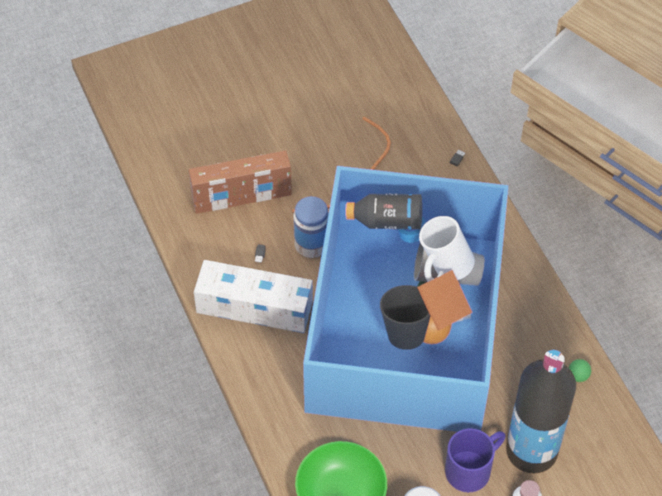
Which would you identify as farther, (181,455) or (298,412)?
(181,455)

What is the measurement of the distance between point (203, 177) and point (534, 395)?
771 millimetres

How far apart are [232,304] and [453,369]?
399mm

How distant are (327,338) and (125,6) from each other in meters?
1.604

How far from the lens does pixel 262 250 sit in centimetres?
290.0

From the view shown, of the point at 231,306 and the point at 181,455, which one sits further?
the point at 181,455

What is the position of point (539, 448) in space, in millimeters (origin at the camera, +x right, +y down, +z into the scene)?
(336, 324, 2589)

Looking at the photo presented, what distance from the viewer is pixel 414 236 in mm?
2791

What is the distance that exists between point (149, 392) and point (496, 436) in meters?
1.095

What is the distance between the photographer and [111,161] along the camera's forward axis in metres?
3.836

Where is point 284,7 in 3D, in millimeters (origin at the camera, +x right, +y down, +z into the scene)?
(-94, -487, 3234)

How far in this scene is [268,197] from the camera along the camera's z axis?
116.71 inches

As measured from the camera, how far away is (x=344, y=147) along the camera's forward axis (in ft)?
9.971

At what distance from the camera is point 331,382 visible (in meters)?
2.626

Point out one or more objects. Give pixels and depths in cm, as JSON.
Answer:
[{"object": "ball", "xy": [580, 369], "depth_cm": 273.3}, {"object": "box", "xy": [241, 182], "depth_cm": 290.5}]

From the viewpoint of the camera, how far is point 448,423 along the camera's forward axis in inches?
105.90

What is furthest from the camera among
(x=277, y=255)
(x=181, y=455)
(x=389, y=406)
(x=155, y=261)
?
(x=155, y=261)

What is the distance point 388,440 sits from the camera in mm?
2701
